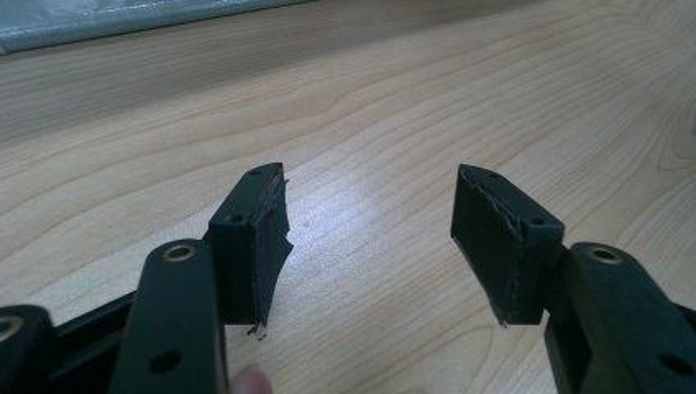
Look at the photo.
Input: Along the viewing direction, how far away is the spot at pixel (573, 230)? Measure in metres. Tell me briefly.
Output: The spot at pixel (573, 230) sits 0.181 meters from the camera.
Input: I want to know how far the spot at pixel (276, 94) is from the camera. Measure in metres. Tell me briefly.
Output: The spot at pixel (276, 94) is at a depth of 0.172 meters.
Input: Judging from the image, how far is the spot at pixel (276, 94) from the spot at pixel (89, 160)? Measure in metres. Tell me briefly.
Output: The distance from the spot at pixel (276, 94) to the spot at pixel (89, 160) is 0.082 meters.
Input: Camera distance of the spot at pixel (89, 160)? Measure in metres. Tell me briefly.
Output: Relative to the camera, the spot at pixel (89, 160) sits at a depth of 0.132 meters.
